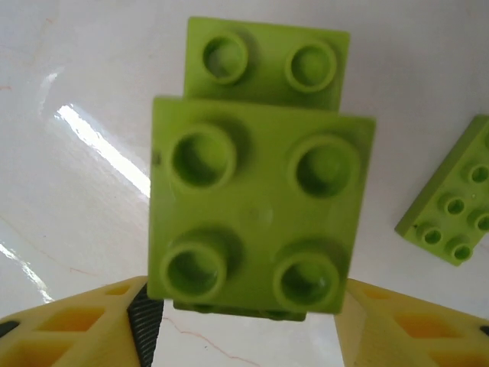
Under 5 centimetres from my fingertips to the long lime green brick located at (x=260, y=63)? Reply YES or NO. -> NO
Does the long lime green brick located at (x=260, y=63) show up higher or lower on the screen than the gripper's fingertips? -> higher
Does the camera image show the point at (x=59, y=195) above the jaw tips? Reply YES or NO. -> YES
